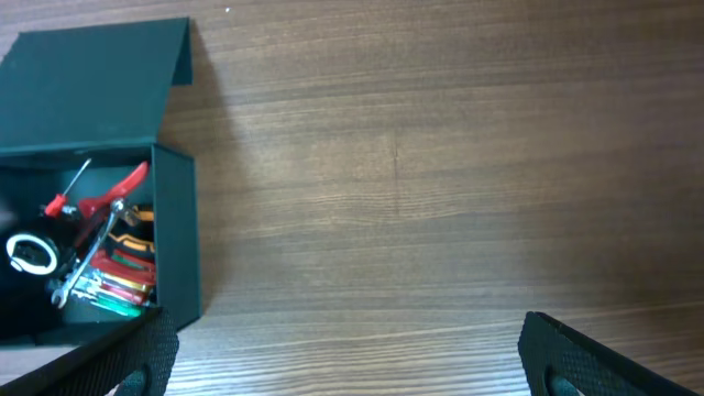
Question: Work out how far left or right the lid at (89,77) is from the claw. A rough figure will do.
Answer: 27 cm to the left

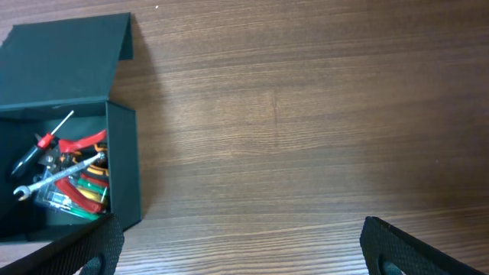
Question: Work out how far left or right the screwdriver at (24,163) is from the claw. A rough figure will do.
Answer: 34 cm to the left

